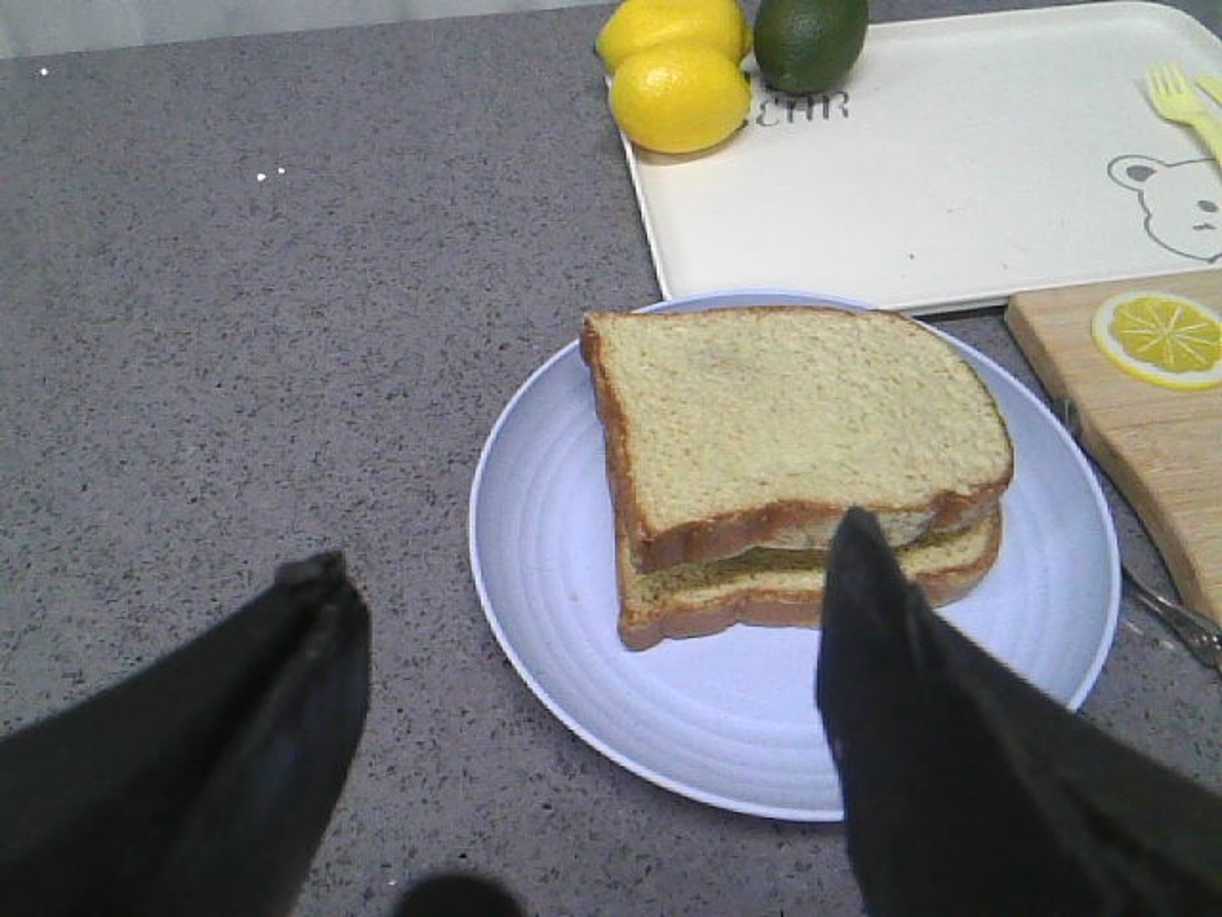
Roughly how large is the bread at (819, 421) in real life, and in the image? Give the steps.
Real size ≈ 14.1 cm
Endpoints: (608, 444), (995, 403)
Size in the image = √((995 - 608)² + (444 - 403)²) = 389 px
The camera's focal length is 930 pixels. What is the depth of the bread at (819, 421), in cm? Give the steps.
Depth = focal length × real size / size in the image = 930 × 14.1 / 389 = 33.7 cm
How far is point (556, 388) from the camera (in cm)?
38.4
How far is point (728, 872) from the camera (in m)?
0.282
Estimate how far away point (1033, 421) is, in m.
0.357
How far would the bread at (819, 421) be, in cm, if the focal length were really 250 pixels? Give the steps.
Depth = focal length × real size / size in the image = 250 × 14.1 / 389 = 9.1 cm
